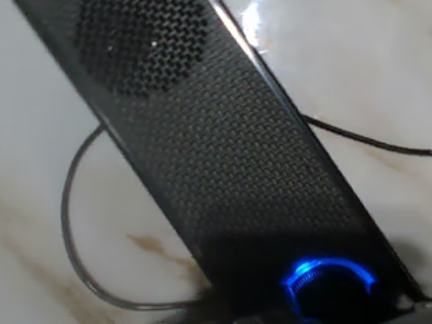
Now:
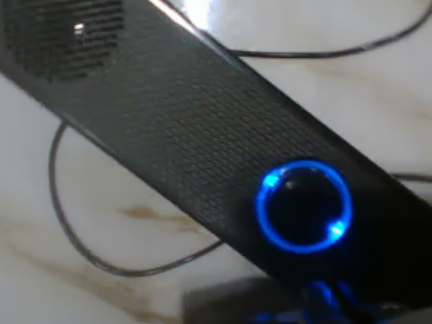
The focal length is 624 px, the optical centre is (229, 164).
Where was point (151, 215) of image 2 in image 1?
[159, 250]
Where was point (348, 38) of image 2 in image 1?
[416, 133]
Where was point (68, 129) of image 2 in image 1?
[104, 136]
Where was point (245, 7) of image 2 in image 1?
[322, 70]
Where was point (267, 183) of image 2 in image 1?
[298, 263]
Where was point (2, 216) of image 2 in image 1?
[5, 204]
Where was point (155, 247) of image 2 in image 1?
[152, 284]
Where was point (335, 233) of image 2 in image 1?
out of view
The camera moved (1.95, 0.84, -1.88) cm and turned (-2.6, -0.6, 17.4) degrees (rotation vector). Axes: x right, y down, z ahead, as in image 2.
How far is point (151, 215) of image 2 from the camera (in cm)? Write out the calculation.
Same point in image 1: (159, 250)
Lens distortion: small
Corrected for the turn = (159, 250) rotated by (2.6, 0.6, -17.4) degrees = (190, 238)
Shift in x = 190 − 151 = 39 px
Pixels from centre = 190 − 229 = -39 px
Depth = (focal length × move right − pixels from centre × move ahead) ÷ shift = (624 × 1.95 − (-39) × (-1.88)) ÷ 39 = (1216.8 − 73.32) ÷ 39 = 1143.48 ÷ 39 = 29.3 cm
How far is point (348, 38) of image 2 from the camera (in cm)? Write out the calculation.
Same point in image 1: (416, 133)
Lens distortion: small
Corrected for the turn = (416, 133) rotated by (2.6, 0.6, -17.4) degrees = (402, 49)
Shift in x = 402 − 348 = 54 px
Pixels from centre = 402 − 229 = 173 px
Depth = (focal length × move right − pixels from centre × move ahead) ÷ shift = (624 × 1.95 − 173 × (-1.88)) ÷ 54 = (1216.8 − (-325.24)) ÷ 54 = 1542.04 ÷ 54 = 28.6 cm
